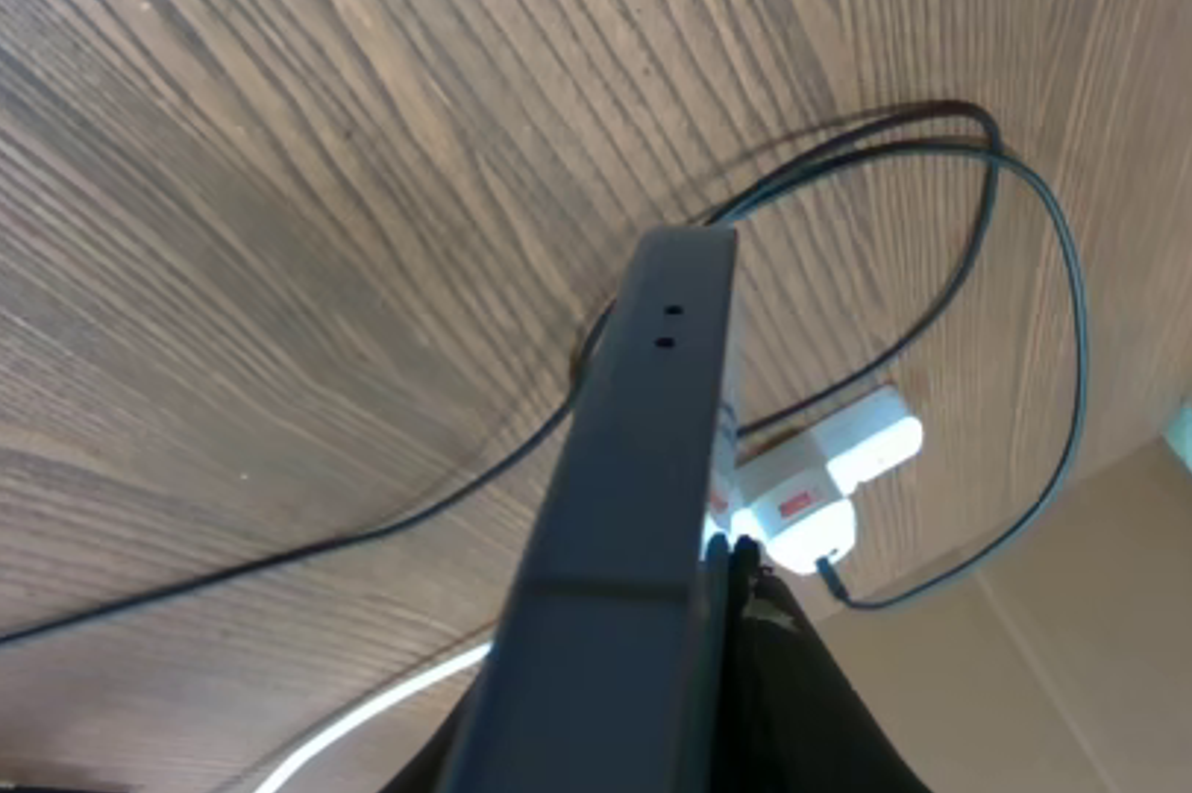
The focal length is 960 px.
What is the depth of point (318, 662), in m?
0.500
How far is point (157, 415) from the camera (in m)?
0.310
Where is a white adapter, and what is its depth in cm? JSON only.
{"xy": [797, 483], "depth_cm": 49.9}
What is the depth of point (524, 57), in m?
0.263
